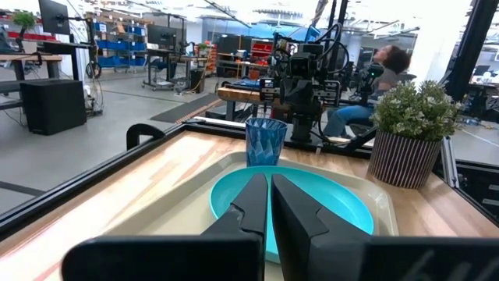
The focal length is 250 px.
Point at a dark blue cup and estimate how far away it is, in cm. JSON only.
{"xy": [266, 129], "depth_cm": 50.6}
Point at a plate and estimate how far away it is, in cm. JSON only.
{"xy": [326, 191], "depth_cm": 46.9}
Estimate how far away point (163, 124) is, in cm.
317.8
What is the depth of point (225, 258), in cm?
3.4
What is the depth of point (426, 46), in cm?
345.5
